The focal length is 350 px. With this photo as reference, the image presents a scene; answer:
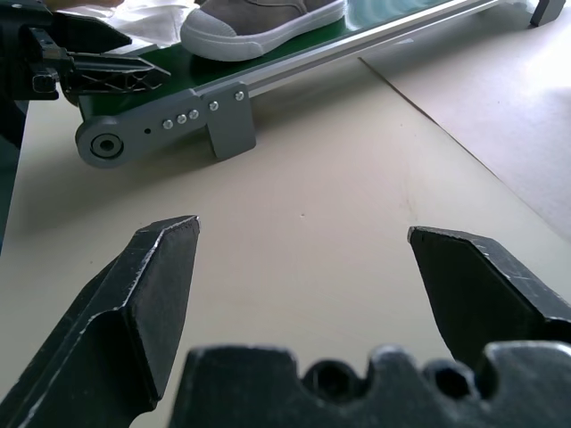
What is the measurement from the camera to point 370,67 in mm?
414

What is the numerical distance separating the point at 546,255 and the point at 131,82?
322mm

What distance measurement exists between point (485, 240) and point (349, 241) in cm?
18.4

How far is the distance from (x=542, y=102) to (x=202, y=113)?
33.4 cm

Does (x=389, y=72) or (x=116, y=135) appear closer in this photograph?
(x=116, y=135)

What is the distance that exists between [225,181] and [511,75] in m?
0.337

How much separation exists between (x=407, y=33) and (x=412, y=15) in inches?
0.63

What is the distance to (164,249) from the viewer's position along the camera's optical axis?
75 mm

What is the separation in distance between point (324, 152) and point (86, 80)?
198 millimetres

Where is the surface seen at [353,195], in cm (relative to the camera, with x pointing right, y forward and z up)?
(5.9, 29.0, 1.5)

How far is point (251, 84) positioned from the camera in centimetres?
29.5

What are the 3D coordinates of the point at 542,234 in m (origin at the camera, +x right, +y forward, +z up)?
(0.189, 0.252, -0.015)

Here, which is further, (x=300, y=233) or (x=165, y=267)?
(x=300, y=233)

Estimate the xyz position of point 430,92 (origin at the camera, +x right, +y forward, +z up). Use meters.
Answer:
(0.160, 0.376, 0.130)

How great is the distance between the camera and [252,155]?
33.0 cm

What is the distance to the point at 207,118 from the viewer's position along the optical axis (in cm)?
28.7

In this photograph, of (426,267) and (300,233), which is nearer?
(426,267)

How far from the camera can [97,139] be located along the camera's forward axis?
0.819 ft

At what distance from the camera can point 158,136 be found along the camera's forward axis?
27.4 centimetres

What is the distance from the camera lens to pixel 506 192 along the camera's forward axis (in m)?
0.281

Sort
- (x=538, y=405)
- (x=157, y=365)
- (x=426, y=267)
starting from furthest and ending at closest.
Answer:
(x=426, y=267)
(x=157, y=365)
(x=538, y=405)

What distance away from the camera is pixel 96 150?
25.6cm

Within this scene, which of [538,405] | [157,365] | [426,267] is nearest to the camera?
[538,405]
